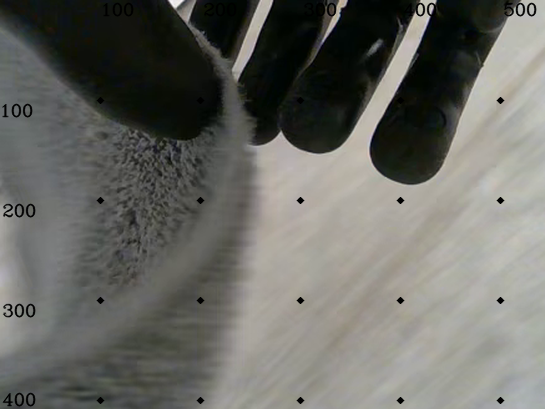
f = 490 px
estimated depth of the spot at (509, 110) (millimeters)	633
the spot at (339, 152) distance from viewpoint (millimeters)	674
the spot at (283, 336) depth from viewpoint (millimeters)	594
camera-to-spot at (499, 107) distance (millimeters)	639
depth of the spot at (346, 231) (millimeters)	626
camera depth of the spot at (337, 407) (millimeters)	548
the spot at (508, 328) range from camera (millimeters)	533
